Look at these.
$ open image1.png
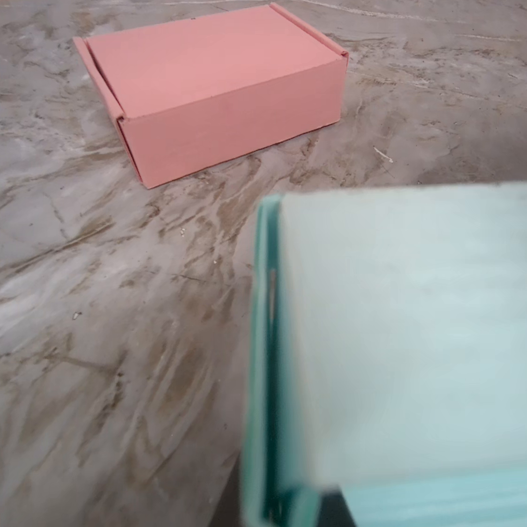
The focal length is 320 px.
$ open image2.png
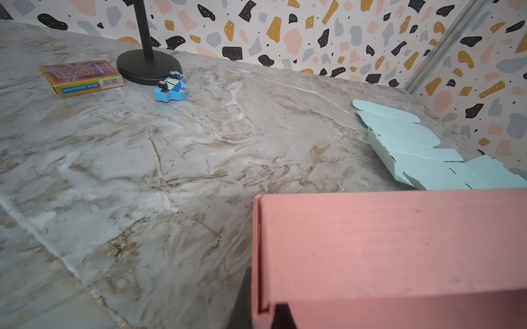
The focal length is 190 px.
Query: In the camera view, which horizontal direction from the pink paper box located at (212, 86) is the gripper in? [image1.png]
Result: right
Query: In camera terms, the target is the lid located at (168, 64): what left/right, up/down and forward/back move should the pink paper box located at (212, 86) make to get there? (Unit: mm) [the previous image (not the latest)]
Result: left: 29 millimetres, then up: 19 millimetres, then forward: 12 millimetres
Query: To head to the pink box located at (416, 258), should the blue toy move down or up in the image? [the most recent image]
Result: down
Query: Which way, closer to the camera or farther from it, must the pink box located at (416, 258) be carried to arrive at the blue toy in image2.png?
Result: farther
